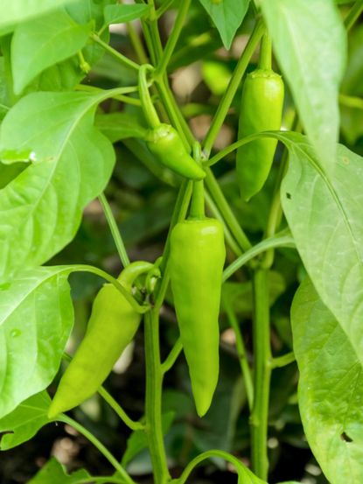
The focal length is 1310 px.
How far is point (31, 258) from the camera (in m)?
0.680
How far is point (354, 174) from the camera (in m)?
0.739
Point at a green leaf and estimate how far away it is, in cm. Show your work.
Position in the image: (45, 45)
Opposite edges: (12, 70), (88, 24)
Size in pixels = sqrt((88 - 12)^2 + (70 - 24)^2) = 89 px
Real size ≈ 4.5 cm
Distance = focal length * real size / size in pixels = 1310 * 4.5 / 89 = 66.2 cm
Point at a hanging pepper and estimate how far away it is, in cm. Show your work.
Position in the image: (198, 294)
Opposite edges: (195, 182), (202, 415)
Size in pixels = sqrt((202 - 195)^2 + (415 - 182)^2) = 233 px
Real size ≈ 13.3 cm
Distance = focal length * real size / size in pixels = 1310 * 13.3 / 233 = 74.8 cm
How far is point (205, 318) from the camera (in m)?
0.756
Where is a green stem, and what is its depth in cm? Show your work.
Position in the image: (261, 374)
Opposite edges: (261, 269), (261, 477)
Size in pixels = 477 - 269 = 208 px
Real size ≈ 13.9 cm
Distance = focal length * real size / size in pixels = 1310 * 13.9 / 208 = 87.5 cm
